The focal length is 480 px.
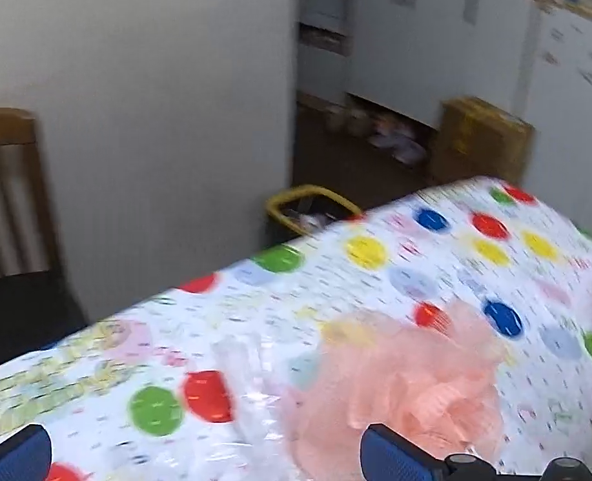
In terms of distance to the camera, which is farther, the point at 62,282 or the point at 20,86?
the point at 62,282

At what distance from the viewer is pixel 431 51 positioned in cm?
206.9

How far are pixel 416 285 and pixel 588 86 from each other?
172.7 cm

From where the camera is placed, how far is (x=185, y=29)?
0.94 metres

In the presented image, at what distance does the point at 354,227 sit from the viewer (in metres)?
0.47

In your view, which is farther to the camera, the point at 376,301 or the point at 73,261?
the point at 73,261

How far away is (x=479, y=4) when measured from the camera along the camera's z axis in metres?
1.80

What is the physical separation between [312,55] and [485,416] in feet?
8.71

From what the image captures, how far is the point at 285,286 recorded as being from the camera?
1.294 feet

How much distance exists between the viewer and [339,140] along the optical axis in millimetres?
2425

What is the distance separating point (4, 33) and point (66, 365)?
67.9 cm

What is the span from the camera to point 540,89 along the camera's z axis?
175.6 cm

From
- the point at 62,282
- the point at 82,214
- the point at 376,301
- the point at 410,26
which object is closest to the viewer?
the point at 376,301

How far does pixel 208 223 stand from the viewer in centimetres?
125.9

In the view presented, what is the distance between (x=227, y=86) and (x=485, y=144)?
1.12 meters

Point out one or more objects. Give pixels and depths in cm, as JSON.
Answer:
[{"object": "pouf", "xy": [405, 392], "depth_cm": 21.7}, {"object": "wrapper", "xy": [256, 445], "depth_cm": 27.4}]

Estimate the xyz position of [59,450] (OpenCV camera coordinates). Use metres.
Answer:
(-0.142, 0.127, 0.248)

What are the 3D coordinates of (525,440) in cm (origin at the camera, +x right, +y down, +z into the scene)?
(16.8, 13.1, 29.3)
